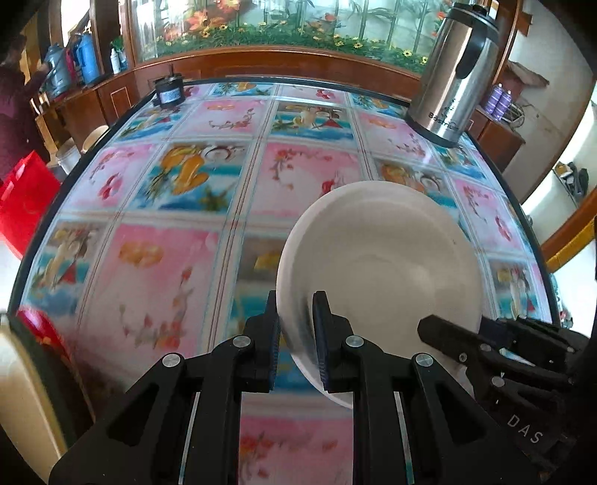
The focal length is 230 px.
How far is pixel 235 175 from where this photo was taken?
0.243 meters

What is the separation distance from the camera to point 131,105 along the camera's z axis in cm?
88.7

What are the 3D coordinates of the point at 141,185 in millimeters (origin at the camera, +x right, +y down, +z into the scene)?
(-187, -71, 227)

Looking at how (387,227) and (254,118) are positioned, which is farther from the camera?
(254,118)

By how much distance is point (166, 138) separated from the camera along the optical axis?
0.281 m

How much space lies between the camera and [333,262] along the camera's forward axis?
14.4 centimetres

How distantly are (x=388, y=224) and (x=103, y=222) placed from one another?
0.945 ft

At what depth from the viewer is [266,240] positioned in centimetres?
20.2

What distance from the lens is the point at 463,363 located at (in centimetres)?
8.2

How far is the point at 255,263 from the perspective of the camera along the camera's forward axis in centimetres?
18.9

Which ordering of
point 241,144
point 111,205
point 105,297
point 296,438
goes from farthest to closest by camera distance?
point 241,144 → point 111,205 → point 105,297 → point 296,438

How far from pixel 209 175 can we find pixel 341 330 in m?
0.223

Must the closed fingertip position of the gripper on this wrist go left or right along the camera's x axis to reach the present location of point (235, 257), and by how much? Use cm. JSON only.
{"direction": "left", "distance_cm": 5.1}

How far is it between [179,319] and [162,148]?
0.244 metres

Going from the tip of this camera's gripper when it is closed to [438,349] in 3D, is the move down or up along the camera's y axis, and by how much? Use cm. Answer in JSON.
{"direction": "down", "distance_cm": 2.6}

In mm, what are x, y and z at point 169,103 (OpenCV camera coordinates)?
(-244, -272, 337)

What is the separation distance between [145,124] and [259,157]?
257 mm

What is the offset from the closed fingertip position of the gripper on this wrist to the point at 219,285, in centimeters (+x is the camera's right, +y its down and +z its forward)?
(-6.1, -0.1, 4.5)

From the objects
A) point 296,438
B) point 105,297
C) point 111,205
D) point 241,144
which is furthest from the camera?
point 241,144

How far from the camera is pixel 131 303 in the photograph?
0.513 ft

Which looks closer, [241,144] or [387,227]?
[387,227]

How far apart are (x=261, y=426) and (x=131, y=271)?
0.170 meters

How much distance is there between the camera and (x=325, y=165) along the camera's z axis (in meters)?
0.266

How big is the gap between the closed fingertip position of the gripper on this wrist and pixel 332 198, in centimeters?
6.5

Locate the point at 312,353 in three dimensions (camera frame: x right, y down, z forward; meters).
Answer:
(0.008, 0.052, 0.100)

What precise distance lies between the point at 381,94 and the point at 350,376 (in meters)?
0.569

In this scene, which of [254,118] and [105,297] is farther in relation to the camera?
[254,118]
